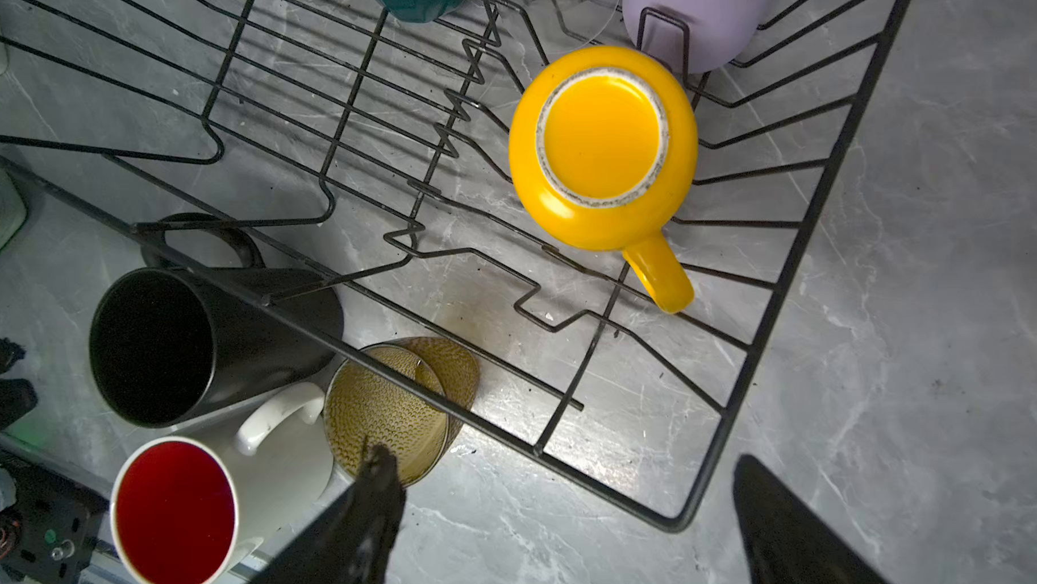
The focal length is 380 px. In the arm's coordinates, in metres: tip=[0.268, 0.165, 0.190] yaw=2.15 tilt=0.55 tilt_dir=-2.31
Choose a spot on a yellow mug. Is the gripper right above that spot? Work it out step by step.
Yellow mug: at (604, 127)
Spot straight below the gripper: (596, 351)
Offset right in the image: about 0.010 m
Offset up in the image: about 0.101 m
Image right, in the arm's axes = (cos(yaw), sin(yaw)) = (cos(2.15), sin(2.15)) = (-0.547, 0.837)
Image up, in the arm's axes = (-sin(yaw), cos(yaw)) = (-0.837, -0.547)
Move = offset right * image right + offset up * image up = 0.010 * (-0.547, 0.837) + 0.101 * (-0.837, -0.547) = (-0.090, -0.047) m
Goal = tip + move = (0.268, 0.165) + (-0.090, -0.047) = (0.178, 0.118) m
Distance to move = sqrt((-0.090)^2 + (-0.047)^2) = 0.102 m
Lined up (within 0.02 m)? 0.102 >= 0.02, so no
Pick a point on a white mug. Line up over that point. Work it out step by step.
White mug: at (210, 489)
Spot straight below the gripper: (596, 351)
Offset right in the image: about -0.260 m
Offset up in the image: about -0.085 m
Image right, in the arm's axes = (cos(yaw), sin(yaw)) = (cos(2.15), sin(2.15)) = (-0.547, 0.837)
Image up, in the arm's axes = (-sin(yaw), cos(yaw)) = (-0.837, -0.547)
Move = offset right * image right + offset up * image up = -0.260 * (-0.547, 0.837) + (-0.085) * (-0.837, -0.547) = (0.213, -0.171) m
Goal = tip + move = (0.268, 0.165) + (0.213, -0.171) = (0.481, -0.006) m
Distance to move = sqrt(0.213^2 + (-0.171)^2) = 0.273 m
Lined up to begin with (within 0.02 m)? 0.273 >= 0.02, so no
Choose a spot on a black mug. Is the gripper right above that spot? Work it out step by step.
Black mug: at (187, 352)
Spot straight below the gripper: (596, 351)
Offset right in the image: about -0.262 m
Offset up in the image: about 0.003 m
Image right, in the arm's axes = (cos(yaw), sin(yaw)) = (cos(2.15), sin(2.15)) = (-0.547, 0.837)
Image up, in the arm's axes = (-sin(yaw), cos(yaw)) = (-0.837, -0.547)
Move = offset right * image right + offset up * image up = -0.262 * (-0.547, 0.837) + 0.003 * (-0.837, -0.547) = (0.141, -0.221) m
Goal = tip + move = (0.268, 0.165) + (0.141, -0.221) = (0.409, -0.056) m
Distance to move = sqrt(0.141^2 + (-0.221)^2) = 0.262 m
Lined up (within 0.02 m)? 0.262 >= 0.02, so no
